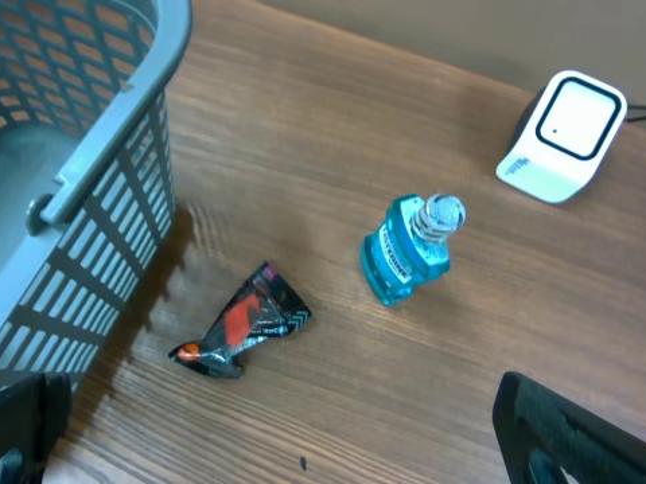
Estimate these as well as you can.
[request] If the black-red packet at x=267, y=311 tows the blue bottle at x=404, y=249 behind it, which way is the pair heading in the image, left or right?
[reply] Left
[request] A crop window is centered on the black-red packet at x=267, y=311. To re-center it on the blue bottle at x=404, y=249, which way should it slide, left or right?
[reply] Right
